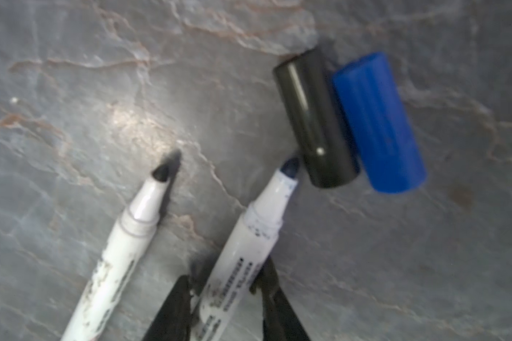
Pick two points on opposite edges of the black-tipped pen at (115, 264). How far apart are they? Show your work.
True span ≈ 1.2 cm
Edges: (100, 257), (132, 273)
Span in pixels = √((132 − 100)² + (273 − 257)²) = 36 px
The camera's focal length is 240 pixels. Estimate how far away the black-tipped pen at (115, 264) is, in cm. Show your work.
Distance from the camera = focal length × true span ÷ span in pixels = 240 × 1.2 ÷ 36 = 8.0 cm
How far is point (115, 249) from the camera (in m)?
0.080
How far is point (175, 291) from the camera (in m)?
0.082
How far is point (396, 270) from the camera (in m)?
0.088
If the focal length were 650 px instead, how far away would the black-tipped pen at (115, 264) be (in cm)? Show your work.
Distance from the camera = focal length × true span ÷ span in pixels = 650 × 1.2 ÷ 36 = 21.7 cm
